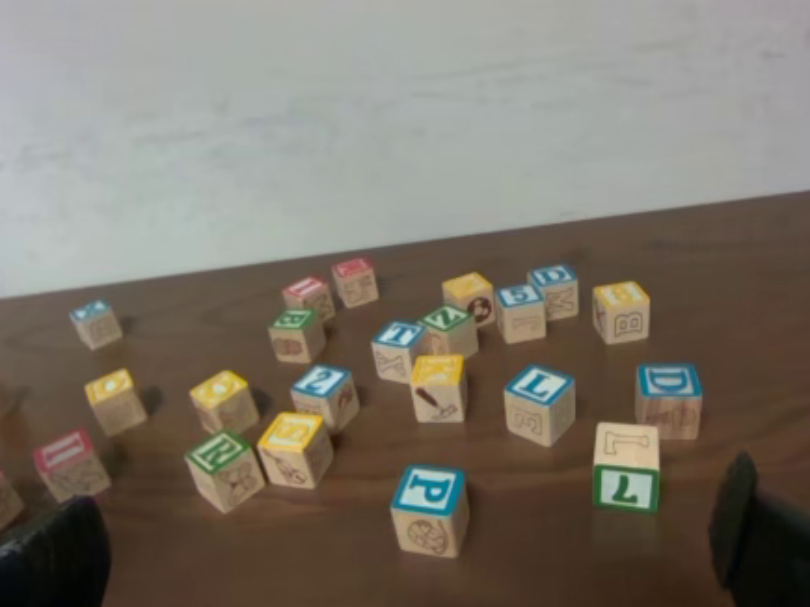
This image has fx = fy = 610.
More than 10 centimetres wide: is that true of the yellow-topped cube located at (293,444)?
No

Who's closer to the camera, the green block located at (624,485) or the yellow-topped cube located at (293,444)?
The green block is nearer.

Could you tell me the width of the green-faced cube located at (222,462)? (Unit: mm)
Something like 38 millimetres.

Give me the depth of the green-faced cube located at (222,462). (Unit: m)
About 0.329 metres from the camera.

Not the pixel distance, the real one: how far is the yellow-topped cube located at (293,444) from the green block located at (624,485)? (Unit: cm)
My estimate is 17.3 centimetres.

